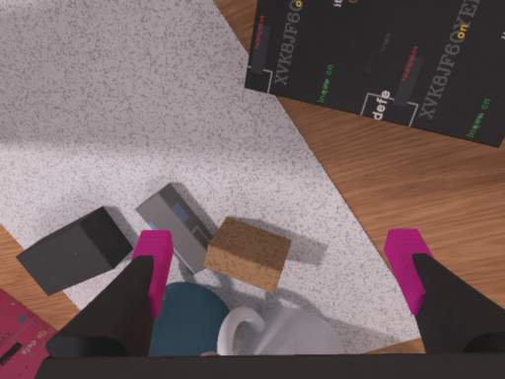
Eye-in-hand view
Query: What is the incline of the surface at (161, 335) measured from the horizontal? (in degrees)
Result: about 88°
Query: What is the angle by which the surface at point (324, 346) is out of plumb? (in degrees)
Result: about 0°
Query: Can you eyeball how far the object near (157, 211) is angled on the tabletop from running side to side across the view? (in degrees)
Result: about 52°
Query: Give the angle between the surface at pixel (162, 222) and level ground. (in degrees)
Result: about 0°
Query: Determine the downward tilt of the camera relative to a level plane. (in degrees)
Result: about 61°
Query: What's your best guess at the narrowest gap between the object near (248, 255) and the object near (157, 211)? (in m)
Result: about 0.006 m
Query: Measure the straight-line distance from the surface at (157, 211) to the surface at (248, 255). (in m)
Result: about 0.075 m
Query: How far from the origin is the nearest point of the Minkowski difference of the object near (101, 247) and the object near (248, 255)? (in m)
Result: about 0.082 m
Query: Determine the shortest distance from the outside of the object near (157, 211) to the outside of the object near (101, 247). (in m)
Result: about 0.041 m
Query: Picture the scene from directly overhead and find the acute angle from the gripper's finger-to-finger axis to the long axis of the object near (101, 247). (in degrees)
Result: about 31°
